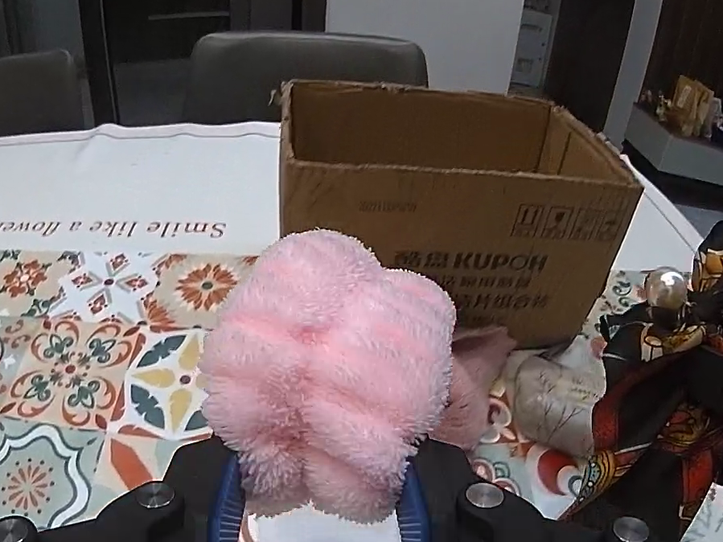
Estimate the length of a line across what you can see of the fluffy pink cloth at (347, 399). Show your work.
Actual span ≈ 4.7 cm
Edges: (215, 328), (421, 439)
Apparent span = √((421 − 215)² + (439 − 328)²) = 234 px
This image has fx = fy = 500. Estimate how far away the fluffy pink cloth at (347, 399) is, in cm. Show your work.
Distance from the camera = focal length × actual span ÷ apparent span = 500 × 4.7 ÷ 234 = 10.0 cm
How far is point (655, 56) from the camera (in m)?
1.957
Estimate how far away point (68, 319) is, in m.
0.373
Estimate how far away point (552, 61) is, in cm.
311.7
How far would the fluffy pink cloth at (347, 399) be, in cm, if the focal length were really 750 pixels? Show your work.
Distance from the camera = focal length × actual span ÷ apparent span = 750 × 4.7 ÷ 234 = 15.1 cm
